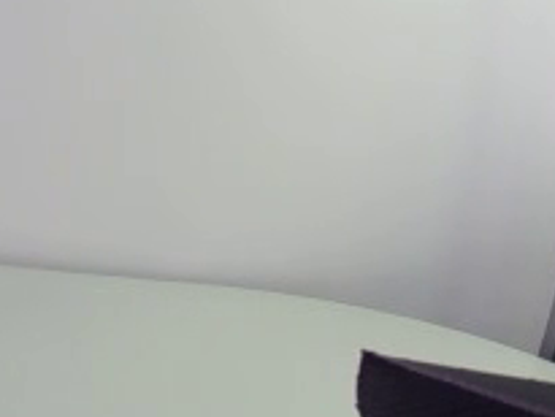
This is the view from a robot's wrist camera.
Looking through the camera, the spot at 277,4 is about 77 cm away.
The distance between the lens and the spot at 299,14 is 78 cm.
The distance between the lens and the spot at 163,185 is 79 cm.
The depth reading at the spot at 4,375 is 46 cm.
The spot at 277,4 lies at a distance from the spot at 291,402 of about 50 cm.
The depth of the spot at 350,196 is 85 cm.
